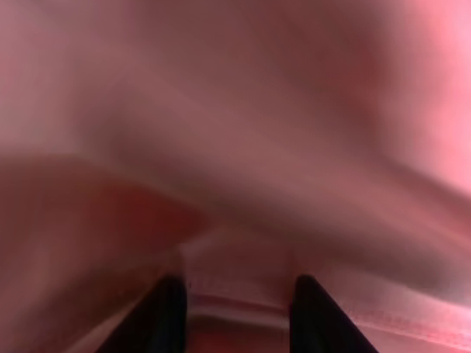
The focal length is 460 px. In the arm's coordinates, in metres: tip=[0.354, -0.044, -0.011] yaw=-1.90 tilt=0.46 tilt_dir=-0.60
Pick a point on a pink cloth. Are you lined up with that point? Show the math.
Pink cloth: at (239, 85)
Spot straight below the gripper: (223, 294)
Offset right in the picture ≈ 0.003 m
Offset up in the picture ≈ 0.044 m
Picture right, in the arm's axes = (cos(yaw), sin(yaw)) = (cos(-1.90), sin(-1.90)) = (-0.323, -0.946)
Picture up, in the arm's axes = (-sin(yaw), cos(yaw)) = (0.946, -0.323)
Move = offset right · picture right + offset up · picture up = 0.003 · (-0.323, -0.946) + 0.044 · (0.946, -0.323) = (0.041, -0.017) m
New position = tip + move = (0.354, -0.044) + (0.041, -0.017) = (0.395, -0.061) m
Length of the move = √(0.041² + (-0.017)²) = 0.044 m
Lined up (within 0.02 m)? 0.044 ≥ 0.02, so no
